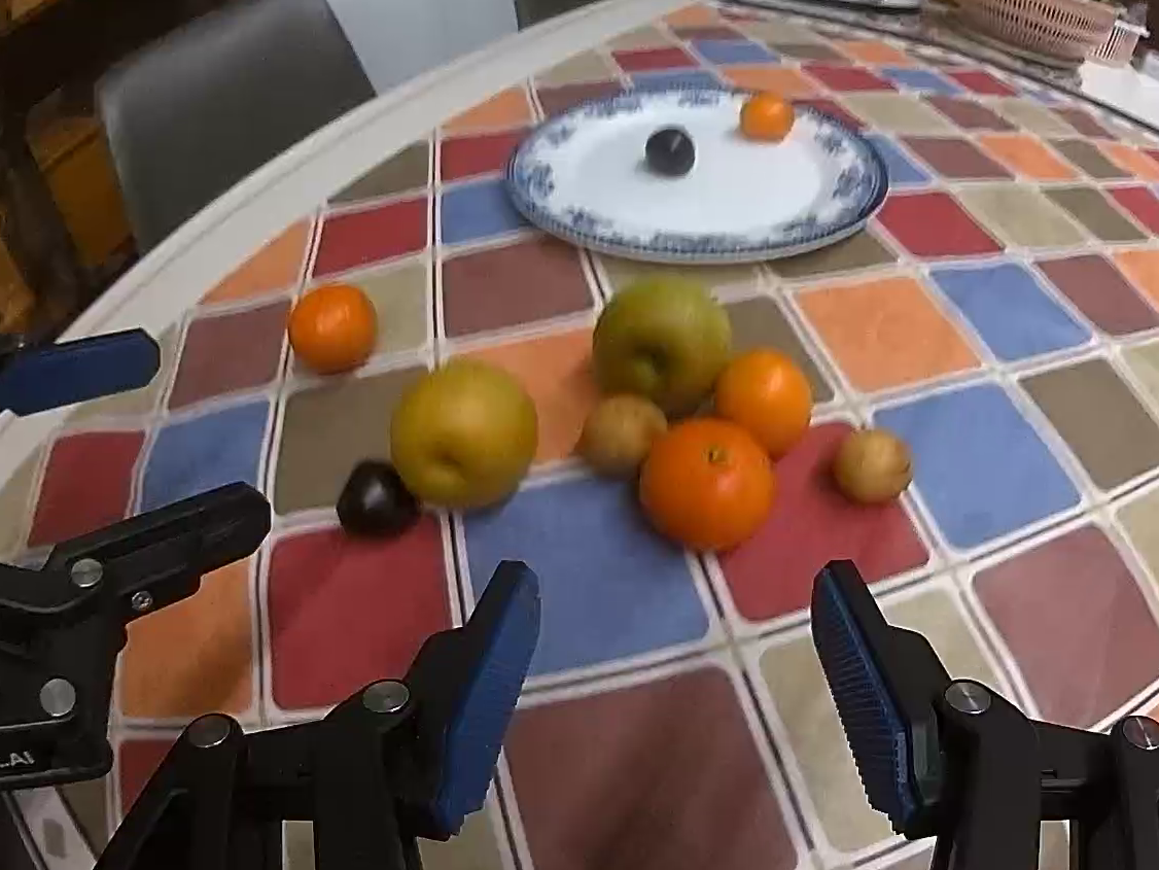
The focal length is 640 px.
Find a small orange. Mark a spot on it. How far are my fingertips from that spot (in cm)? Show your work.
Where the fingertips would meet: at (680, 579), depth: about 12.9 cm
Small orange: at (708, 478), depth: about 18.0 cm
Ahead = object depth - fingertip depth = 18.0 - 12.9 = 5.1 cm
Right of the fingertips: about 0.8 cm
Down from the fingertips: about -1.6 cm
Total distance = sqrt(ahead^2 + right^2 + down^2) = sqrt(5.1^2 + 0.8^2 + (-1.6)^2) = 5.4 cm
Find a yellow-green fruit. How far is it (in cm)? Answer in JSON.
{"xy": [462, 431], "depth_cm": 17.7}
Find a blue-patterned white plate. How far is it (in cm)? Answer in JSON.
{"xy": [748, 199], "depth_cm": 33.0}
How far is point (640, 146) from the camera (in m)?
0.371
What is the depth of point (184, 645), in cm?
16.3
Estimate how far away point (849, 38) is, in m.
0.574
